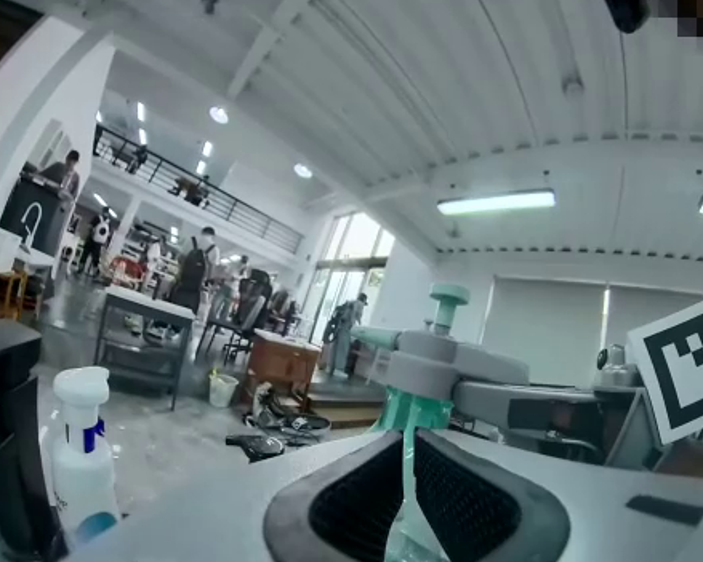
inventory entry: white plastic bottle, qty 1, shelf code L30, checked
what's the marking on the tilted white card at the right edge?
a blocky black and white square pattern
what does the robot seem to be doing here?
handling a teal and grey object
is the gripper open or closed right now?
it looks closed, with its two jaws close together around something.
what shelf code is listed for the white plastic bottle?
the shelf code listed is L30.
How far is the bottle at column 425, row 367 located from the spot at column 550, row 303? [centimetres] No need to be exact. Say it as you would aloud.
three hundred sixty-eight centimetres
